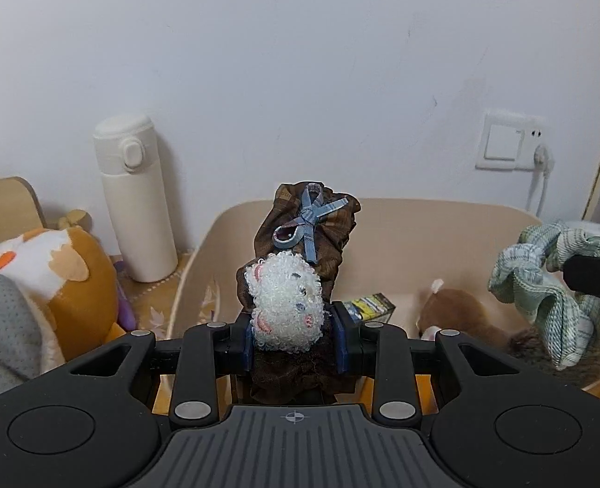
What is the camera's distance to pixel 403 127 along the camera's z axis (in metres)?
0.40

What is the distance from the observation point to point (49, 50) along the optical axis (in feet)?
0.84

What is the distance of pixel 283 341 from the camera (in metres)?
0.12

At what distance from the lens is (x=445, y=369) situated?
0.269 ft

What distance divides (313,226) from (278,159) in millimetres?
248

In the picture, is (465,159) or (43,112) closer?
(43,112)

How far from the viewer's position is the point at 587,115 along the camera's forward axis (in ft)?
1.46

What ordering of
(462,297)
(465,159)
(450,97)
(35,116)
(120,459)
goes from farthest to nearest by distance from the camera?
1. (465,159)
2. (450,97)
3. (35,116)
4. (462,297)
5. (120,459)

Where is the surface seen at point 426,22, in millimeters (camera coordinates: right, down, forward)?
(150, -258, 329)

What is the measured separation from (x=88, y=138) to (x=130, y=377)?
1.165 ft

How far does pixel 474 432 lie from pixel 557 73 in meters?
0.59

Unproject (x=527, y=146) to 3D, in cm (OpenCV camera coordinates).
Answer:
(36.0, -14.9, 45.0)

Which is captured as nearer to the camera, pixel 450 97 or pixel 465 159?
pixel 450 97

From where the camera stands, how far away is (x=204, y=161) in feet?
1.23

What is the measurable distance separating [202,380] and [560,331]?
5.96 inches

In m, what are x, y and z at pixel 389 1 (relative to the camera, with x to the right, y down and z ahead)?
(0.100, -0.267, 0.309)

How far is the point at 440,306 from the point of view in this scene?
0.27 m

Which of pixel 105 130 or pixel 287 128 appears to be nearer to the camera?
pixel 105 130

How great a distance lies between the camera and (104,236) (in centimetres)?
39.5

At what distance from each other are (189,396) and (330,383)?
0.231 ft

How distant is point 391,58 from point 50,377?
16.21 inches

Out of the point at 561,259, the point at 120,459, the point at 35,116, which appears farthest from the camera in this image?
the point at 35,116

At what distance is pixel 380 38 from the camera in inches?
13.15
